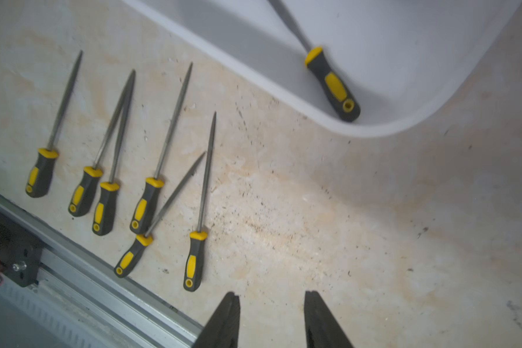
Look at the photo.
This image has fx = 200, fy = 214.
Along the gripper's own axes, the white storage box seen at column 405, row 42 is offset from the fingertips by 0.10 m to the right, 0.11 m up and 0.11 m forward.
